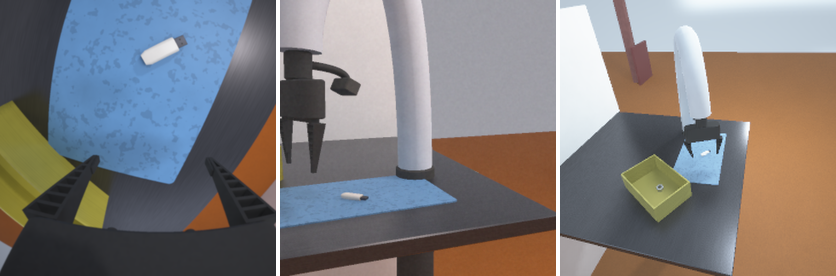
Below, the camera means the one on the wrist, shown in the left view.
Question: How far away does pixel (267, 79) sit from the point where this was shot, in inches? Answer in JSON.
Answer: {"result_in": 6.7}

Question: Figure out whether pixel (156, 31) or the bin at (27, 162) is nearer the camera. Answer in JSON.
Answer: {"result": "pixel (156, 31)"}

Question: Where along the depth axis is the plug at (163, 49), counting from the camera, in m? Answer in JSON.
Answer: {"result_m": 0.159}

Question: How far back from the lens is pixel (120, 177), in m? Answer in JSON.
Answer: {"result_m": 0.258}

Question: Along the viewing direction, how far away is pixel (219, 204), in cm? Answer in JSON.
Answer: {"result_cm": 135.9}

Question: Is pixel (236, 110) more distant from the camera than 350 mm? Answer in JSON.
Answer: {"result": false}

